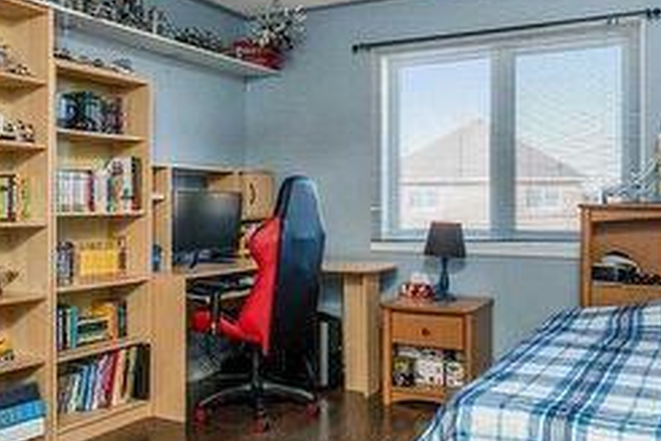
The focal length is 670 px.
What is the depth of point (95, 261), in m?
3.506
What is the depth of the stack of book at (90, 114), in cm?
340.6
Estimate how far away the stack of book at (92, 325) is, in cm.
345.2
